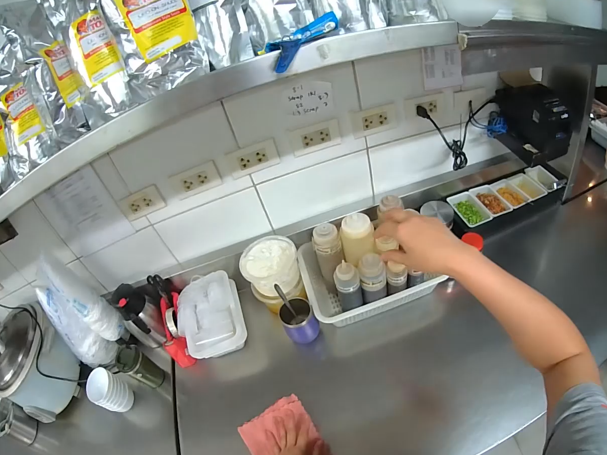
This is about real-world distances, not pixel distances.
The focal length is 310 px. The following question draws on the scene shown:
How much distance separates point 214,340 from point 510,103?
3.308ft

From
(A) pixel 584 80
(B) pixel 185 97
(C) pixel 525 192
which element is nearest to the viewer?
(B) pixel 185 97

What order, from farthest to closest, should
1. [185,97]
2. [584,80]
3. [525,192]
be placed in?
[525,192] → [584,80] → [185,97]

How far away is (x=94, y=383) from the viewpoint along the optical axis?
617 millimetres

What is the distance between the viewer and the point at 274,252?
2.558ft

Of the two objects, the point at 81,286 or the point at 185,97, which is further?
the point at 81,286

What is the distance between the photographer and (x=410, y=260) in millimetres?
406

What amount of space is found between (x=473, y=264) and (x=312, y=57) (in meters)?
0.324

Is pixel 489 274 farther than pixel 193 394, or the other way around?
pixel 193 394

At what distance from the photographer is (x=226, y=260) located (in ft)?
2.916

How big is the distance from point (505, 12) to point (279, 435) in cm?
89.8

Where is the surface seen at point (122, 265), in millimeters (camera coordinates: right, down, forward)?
(-541, 110, 809)

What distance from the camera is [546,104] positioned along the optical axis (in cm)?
55.4

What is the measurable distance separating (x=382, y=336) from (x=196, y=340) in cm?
49.0

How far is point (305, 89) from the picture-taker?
2.092 ft

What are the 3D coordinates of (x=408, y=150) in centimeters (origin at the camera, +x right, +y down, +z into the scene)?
(28.5, -21.1, 79.7)

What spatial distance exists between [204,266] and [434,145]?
0.756 meters

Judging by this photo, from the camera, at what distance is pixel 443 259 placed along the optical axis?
373mm

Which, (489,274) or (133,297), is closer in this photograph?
(489,274)

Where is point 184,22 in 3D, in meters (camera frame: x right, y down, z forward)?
(-0.144, -0.242, 0.287)

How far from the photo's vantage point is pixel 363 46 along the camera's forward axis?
1.063ft

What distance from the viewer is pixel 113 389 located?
0.621 metres

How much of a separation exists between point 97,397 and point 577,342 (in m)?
0.992
